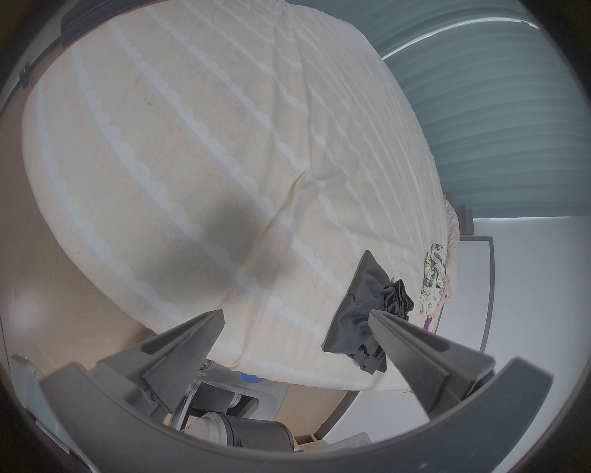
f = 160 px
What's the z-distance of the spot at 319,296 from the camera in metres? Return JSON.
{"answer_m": 0.227}
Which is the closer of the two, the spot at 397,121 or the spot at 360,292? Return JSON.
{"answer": "spot at 360,292"}
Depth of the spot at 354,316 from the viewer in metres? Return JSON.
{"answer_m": 0.252}
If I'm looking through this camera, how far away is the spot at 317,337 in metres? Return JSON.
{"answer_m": 0.224}
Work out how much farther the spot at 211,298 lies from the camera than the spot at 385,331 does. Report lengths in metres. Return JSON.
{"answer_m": 0.078}
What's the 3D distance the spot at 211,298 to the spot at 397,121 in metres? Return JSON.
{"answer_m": 0.772}
